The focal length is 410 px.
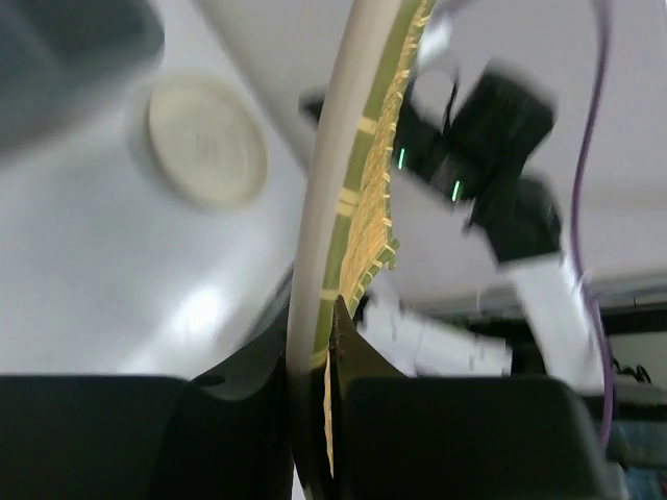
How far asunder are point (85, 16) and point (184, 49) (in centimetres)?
22.4

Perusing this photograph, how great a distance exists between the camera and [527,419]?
1.25 inches

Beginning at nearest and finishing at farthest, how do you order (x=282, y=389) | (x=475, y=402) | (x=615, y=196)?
1. (x=475, y=402)
2. (x=282, y=389)
3. (x=615, y=196)

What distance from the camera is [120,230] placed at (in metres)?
0.46

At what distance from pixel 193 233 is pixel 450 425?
541mm

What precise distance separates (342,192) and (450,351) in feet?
1.57

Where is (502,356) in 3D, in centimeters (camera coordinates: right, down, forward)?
(20.8, 12.6, 50.0)

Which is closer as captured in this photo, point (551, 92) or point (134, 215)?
point (134, 215)

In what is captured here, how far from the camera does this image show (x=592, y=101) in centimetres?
56.3

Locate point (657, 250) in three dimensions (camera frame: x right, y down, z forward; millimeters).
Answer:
(542, -6, 678)

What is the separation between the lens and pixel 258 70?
2.313 feet

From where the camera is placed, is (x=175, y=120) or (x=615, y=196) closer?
(x=175, y=120)

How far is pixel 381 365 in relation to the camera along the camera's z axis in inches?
3.29

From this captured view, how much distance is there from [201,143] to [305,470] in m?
0.56

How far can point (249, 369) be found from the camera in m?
0.08

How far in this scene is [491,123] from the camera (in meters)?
0.33

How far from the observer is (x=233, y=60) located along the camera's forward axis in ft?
2.16
